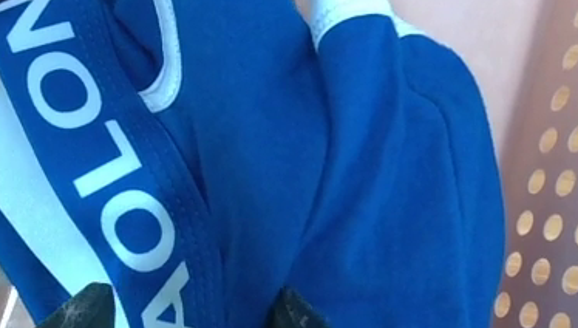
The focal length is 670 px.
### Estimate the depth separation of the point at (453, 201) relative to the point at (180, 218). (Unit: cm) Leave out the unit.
2.2

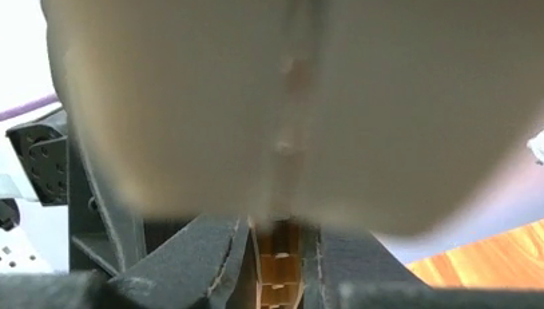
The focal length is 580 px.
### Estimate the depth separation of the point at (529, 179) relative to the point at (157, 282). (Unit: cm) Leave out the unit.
72.2

